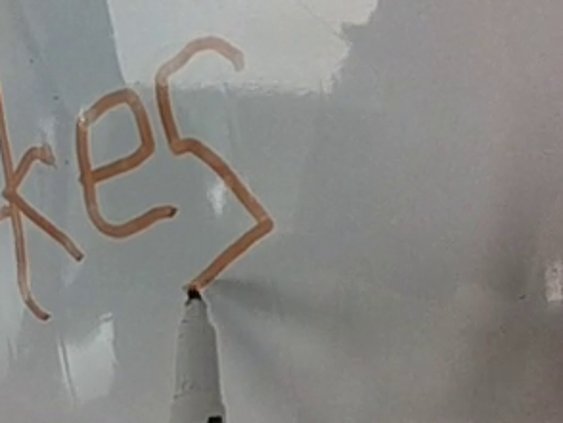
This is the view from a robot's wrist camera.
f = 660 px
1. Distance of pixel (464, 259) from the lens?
Close to 5.3 in.
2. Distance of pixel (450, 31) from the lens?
Close to 4.8 in.
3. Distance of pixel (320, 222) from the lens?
Close to 5.5 in.
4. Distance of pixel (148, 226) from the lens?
Close to 5.8 in.
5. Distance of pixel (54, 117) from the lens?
Close to 5.7 in.
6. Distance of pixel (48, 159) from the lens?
Close to 5.8 in.
